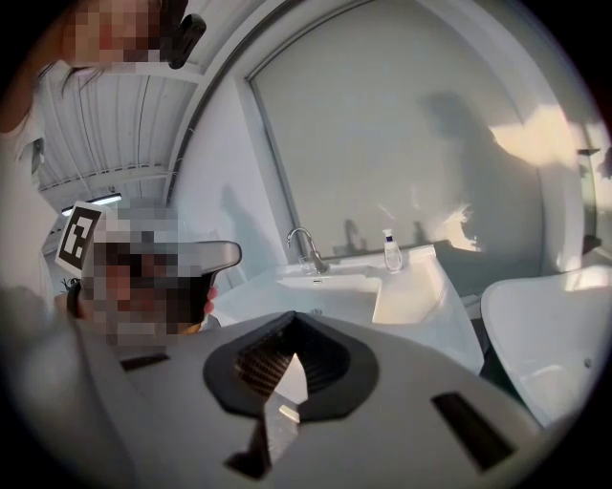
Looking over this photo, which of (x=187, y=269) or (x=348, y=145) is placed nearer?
(x=187, y=269)

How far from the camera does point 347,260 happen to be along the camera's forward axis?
68.2 cm

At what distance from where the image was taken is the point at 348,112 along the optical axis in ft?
2.001

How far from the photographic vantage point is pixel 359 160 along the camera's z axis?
0.670 m

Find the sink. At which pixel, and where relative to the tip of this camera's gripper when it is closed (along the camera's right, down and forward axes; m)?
(403, 292), offset (0.302, 0.095, 0.261)

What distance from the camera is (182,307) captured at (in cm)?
11.9

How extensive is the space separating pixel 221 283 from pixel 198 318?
1.589 m

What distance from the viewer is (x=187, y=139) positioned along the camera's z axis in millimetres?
1476

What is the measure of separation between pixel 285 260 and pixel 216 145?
4.075 feet

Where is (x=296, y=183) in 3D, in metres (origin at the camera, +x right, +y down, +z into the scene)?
(-0.044, -0.391, 0.908)

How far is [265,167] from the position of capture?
90.0cm

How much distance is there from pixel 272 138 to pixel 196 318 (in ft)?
3.832

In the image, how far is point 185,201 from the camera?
196.7 cm

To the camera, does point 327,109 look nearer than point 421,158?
No

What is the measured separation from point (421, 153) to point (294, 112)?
0.812 m

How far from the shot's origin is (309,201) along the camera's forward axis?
35.24 inches

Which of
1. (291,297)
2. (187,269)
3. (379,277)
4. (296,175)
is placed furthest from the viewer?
(296,175)

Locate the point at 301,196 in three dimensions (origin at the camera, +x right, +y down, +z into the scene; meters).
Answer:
(-0.013, -0.306, 0.915)
